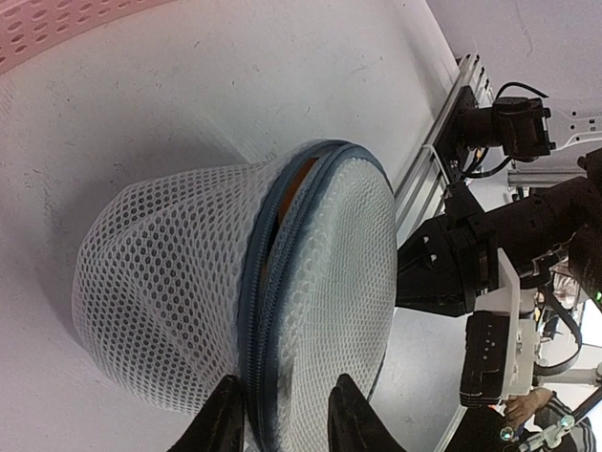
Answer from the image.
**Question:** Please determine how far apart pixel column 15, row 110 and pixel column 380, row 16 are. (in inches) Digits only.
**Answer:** 16.1

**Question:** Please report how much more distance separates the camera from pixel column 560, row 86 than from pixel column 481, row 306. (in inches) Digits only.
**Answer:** 10.5

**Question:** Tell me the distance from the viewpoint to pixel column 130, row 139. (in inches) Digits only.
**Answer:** 7.7

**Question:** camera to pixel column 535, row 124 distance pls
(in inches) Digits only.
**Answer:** 13.4

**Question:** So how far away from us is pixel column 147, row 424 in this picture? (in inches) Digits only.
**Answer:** 8.1

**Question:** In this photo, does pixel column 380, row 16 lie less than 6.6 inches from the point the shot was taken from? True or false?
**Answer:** False.

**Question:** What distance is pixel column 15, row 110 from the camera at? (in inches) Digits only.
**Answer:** 5.6

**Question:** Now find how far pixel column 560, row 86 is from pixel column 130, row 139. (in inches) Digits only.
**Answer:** 26.8

